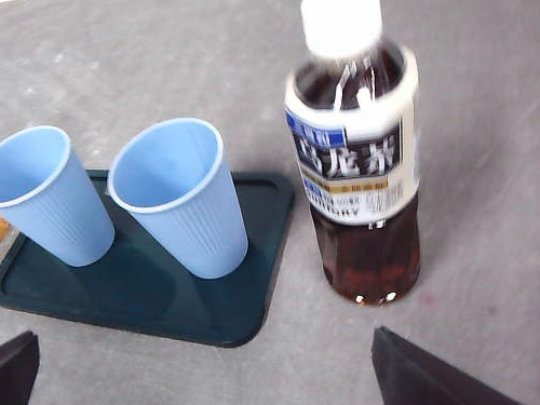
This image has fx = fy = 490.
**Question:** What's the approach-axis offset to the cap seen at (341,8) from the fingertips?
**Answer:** about 4 inches

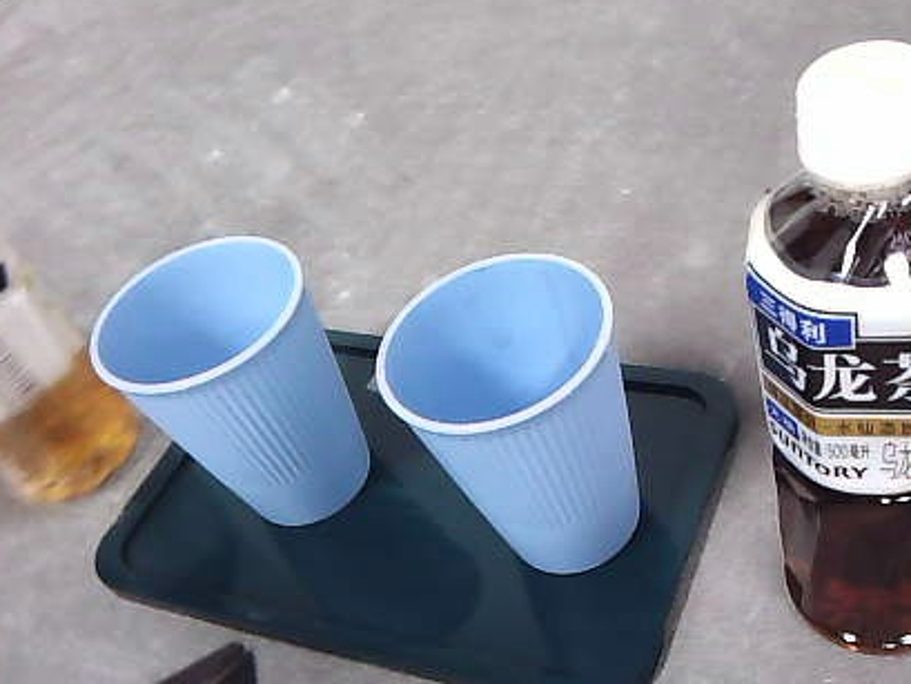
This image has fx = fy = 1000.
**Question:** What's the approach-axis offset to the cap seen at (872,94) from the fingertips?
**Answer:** about 5 inches

